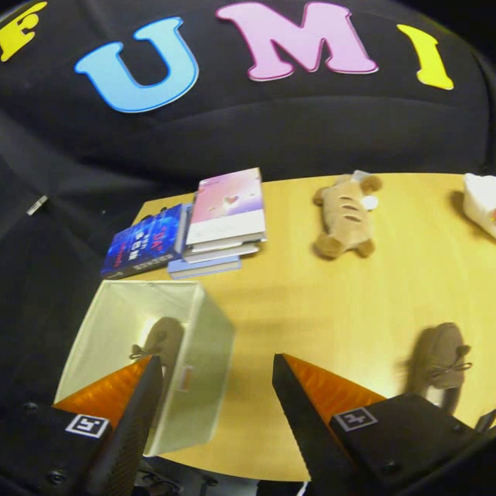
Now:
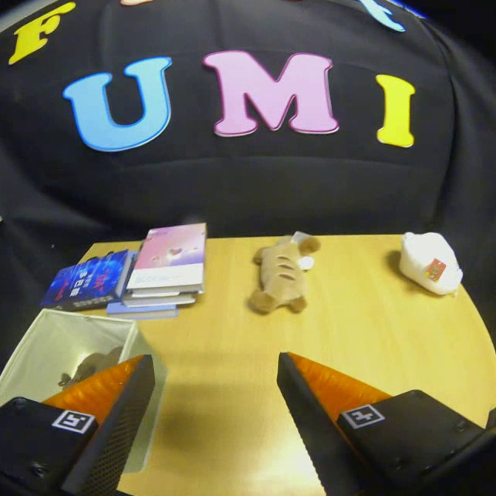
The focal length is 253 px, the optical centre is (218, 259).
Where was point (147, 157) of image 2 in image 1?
[184, 111]
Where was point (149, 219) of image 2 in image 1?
[198, 170]
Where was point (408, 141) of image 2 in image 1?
[448, 84]
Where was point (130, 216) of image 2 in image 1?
[178, 169]
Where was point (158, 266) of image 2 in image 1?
[216, 217]
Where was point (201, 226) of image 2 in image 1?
[254, 171]
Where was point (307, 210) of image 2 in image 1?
[361, 149]
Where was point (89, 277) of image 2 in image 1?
[145, 237]
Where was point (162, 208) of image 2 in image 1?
[210, 158]
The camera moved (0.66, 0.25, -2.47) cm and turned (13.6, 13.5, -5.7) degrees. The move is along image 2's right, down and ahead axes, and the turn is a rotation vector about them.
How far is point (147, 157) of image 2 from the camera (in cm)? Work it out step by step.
Match in image 1: (184, 111)
Lens distortion: too large to triangulate
Estimated depth ≈ 67.4 cm
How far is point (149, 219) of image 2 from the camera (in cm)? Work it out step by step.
Match in image 1: (198, 170)
Lens distortion: too large to triangulate
Estimated depth ≈ 82.2 cm
